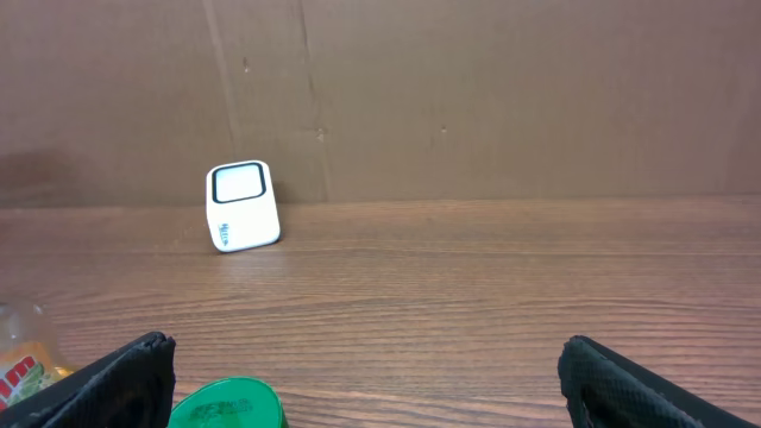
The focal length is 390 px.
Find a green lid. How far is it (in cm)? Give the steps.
Pixel: (236, 403)
Endpoints: (181, 402), (280, 402)
Apparent size = 280 − 181 = 99 px
True size ≈ 5.5 cm
Depth = focal length × true size / apparent size = 390 × 5.5 / 99 = 21.7 cm
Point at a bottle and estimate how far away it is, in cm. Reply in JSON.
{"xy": [32, 366], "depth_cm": 22.7}
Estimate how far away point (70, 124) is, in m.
0.67
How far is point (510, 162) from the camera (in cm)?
58.4
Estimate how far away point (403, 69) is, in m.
0.55
